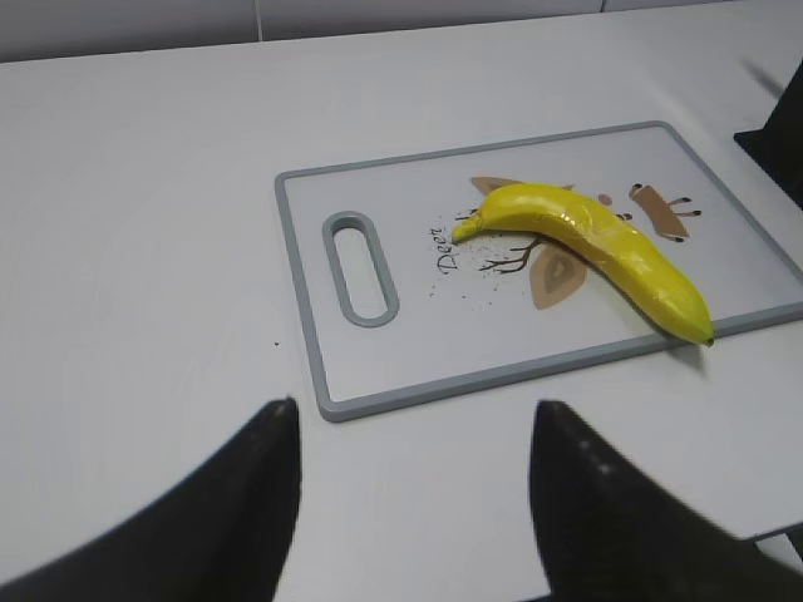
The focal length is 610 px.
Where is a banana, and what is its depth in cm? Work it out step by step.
Pixel: (553, 212)
Endpoints: (483, 204), (700, 295)
Size in pixels = sqrt((700 - 483)**2 + (295 - 204)**2) = 235 px
Physical size ~ 15.9 cm
Depth = focal length * physical size / size in pixels = 610 * 15.9 / 235 = 41.3 cm
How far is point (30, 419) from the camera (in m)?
0.369
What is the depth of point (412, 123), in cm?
56.7
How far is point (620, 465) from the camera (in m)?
0.092
